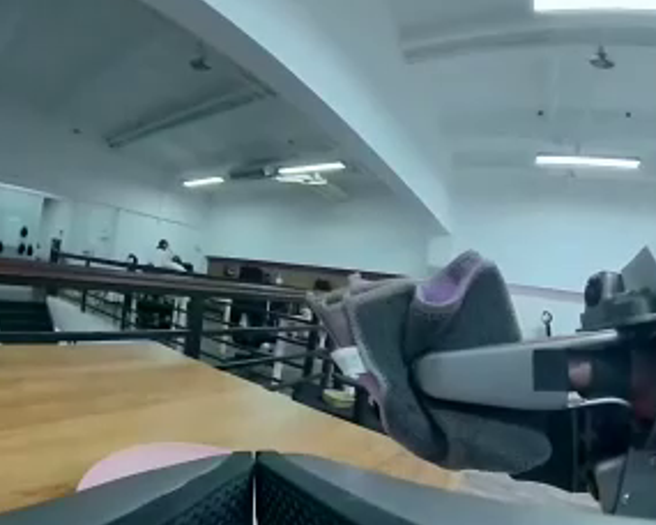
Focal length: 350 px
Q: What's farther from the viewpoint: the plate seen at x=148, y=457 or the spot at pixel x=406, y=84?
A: spot at pixel x=406, y=84
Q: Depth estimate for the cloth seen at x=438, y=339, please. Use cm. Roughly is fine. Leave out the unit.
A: 18
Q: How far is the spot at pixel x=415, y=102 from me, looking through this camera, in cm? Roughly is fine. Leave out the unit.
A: 367
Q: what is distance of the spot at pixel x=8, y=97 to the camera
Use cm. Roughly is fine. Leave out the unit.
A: 340
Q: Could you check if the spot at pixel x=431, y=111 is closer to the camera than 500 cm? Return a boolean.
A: True
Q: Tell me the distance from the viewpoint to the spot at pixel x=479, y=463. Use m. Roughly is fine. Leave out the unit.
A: 0.17
